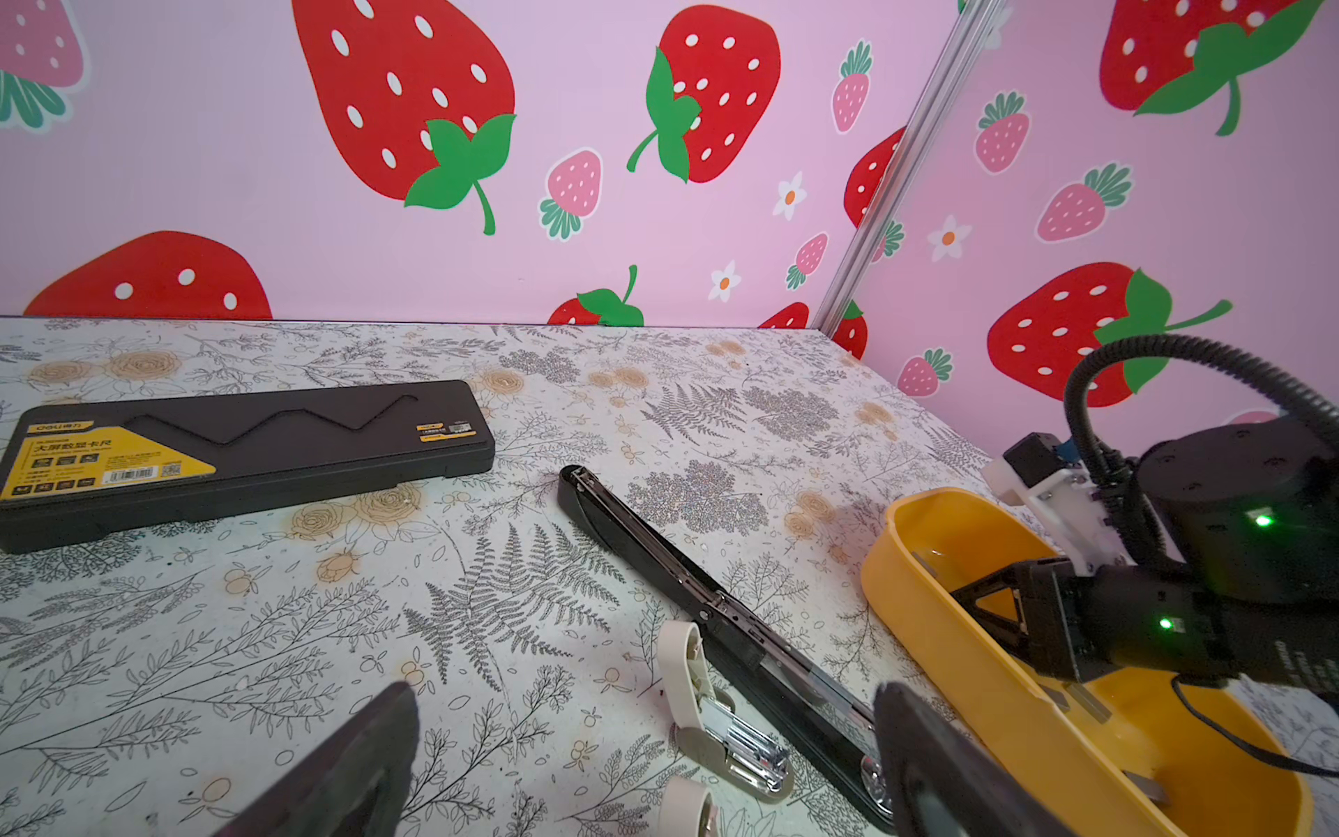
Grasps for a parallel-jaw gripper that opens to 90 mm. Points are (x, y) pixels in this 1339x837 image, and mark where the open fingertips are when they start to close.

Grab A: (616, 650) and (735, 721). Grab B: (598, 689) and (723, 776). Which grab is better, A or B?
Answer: A

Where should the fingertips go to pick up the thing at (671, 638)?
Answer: [[709, 781], [725, 691]]

